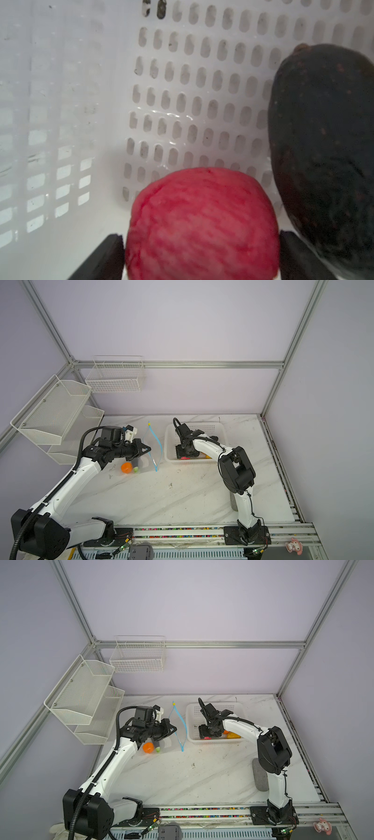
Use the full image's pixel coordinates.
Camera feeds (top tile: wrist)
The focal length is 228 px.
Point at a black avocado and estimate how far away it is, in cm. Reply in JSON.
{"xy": [362, 171], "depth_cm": 7.4}
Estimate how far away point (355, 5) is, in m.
0.12
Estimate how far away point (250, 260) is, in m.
0.08
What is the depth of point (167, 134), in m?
0.15
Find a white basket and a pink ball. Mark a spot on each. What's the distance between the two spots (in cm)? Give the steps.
White basket: pixel (19, 93), depth ≈ 9.6 cm
Pink ball: pixel (202, 244), depth ≈ 8.2 cm
Offset in the image plane ≈ 9.3 cm
Depth offset = 9.6 - 8.2 = 1.4 cm
Straight-line distance = √(offset in the image plane² + depth offset²) = √(9.3² + 1.4²) = 9.4 cm
